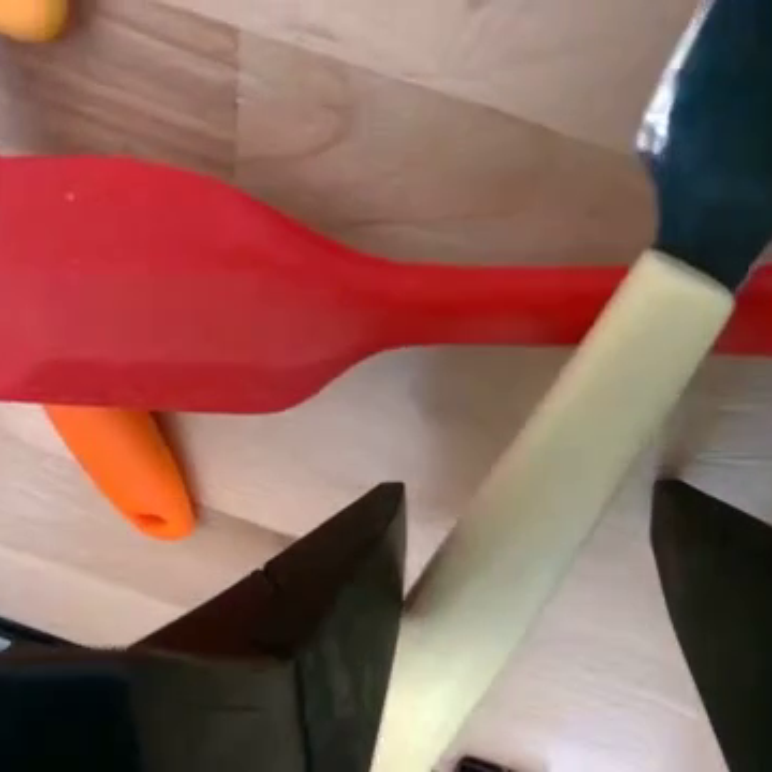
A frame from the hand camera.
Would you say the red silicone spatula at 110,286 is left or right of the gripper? Left.
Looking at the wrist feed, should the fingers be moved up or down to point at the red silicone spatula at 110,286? Up.
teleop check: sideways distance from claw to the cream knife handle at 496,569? 0.6 centimeters to the left.
